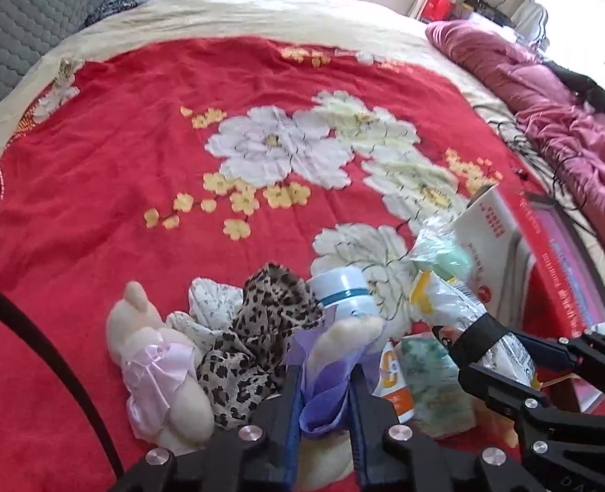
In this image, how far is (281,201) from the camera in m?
0.281

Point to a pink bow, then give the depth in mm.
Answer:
[155,370], 130 mm

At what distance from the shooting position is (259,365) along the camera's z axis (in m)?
0.153

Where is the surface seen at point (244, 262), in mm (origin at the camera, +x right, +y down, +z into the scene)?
(-45, 12, 235)

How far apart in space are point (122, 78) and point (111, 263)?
355 mm

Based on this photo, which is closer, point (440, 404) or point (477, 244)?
point (440, 404)

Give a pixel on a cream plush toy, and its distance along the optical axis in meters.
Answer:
[329, 381], 0.103 meters

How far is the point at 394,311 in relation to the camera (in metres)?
0.236

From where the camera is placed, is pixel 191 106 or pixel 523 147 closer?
pixel 191 106

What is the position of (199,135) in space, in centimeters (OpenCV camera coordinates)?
(-11.8, -12.9, 32.3)

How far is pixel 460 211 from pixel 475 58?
2.760 ft

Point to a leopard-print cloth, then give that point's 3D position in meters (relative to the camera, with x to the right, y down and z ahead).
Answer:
[260,335], at (-0.023, 0.046, 0.155)

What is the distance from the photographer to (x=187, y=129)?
32.6 cm

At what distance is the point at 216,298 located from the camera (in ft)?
0.580

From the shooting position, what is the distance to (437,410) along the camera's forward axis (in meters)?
0.173

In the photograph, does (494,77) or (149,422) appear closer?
(149,422)

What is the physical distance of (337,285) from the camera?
19.5 centimetres

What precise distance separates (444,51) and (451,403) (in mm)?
1168

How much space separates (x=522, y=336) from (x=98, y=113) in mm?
513

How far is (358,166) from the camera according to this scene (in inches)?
13.24
